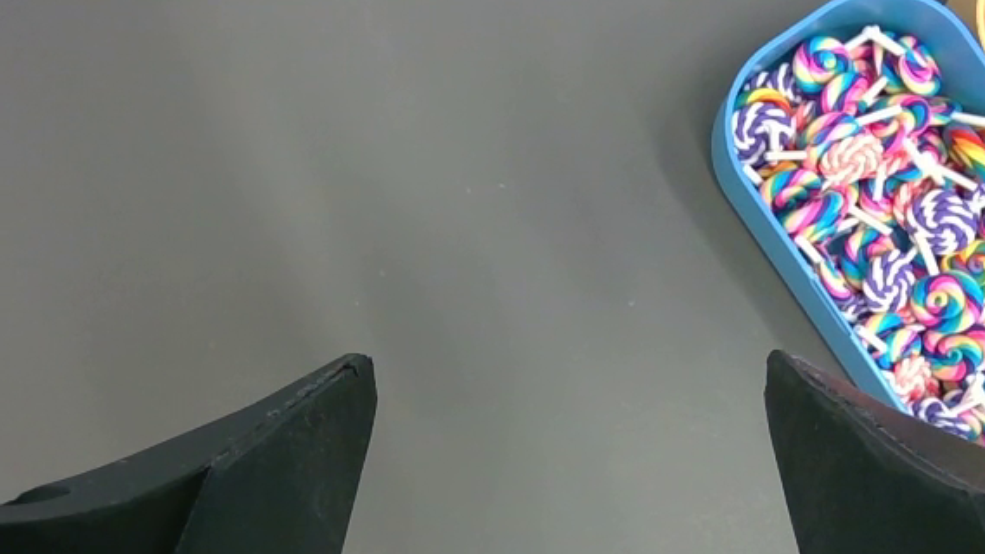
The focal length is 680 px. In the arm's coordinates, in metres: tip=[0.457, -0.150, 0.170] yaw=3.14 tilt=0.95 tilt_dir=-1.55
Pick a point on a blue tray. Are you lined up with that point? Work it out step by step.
Blue tray: pixel (906, 12)
Where the gripper would land if lowered straight down: (583, 354)
Error right in the image: about 0.126 m
Error up in the image: about 0.130 m
Image right, in the arm's axes = (cos(yaw), sin(yaw)) = (cos(3.14), sin(3.14)) = (-1.000, 0.002)
Image up, in the arm's axes = (-sin(yaw), cos(yaw)) = (-0.002, -1.000)
Move = error right * image right + error up * image up = 0.126 * (-1.000, 0.002) + 0.130 * (-0.002, -1.000) = (-0.126, -0.130) m
New position = tip + move = (0.457, -0.150) + (-0.126, -0.130) = (0.331, -0.280) m
Distance to move = sqrt((-0.126)^2 + (-0.130)^2) = 0.181 m
Lined up (within 0.02 m)? 0.181 >= 0.02, so no
